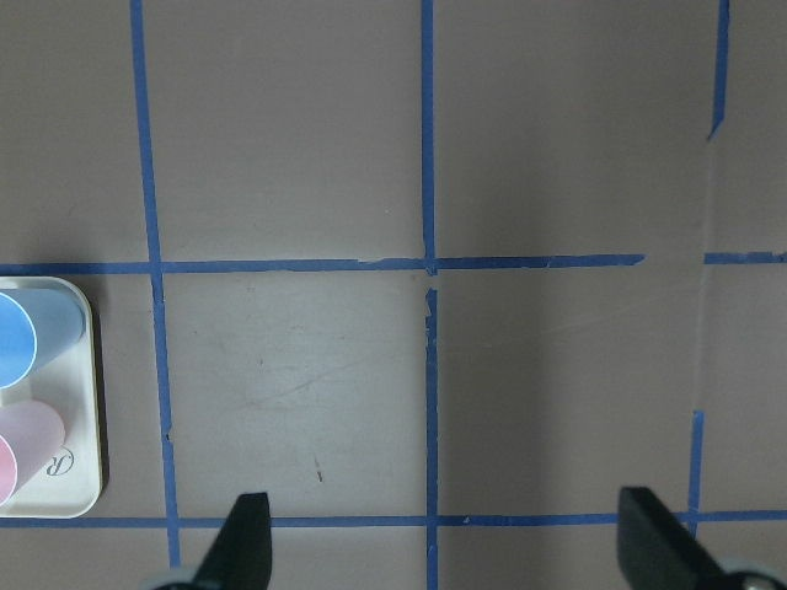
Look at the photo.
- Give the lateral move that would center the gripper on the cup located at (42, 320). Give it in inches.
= 11.4 to the left
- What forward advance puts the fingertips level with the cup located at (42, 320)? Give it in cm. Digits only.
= 28.2
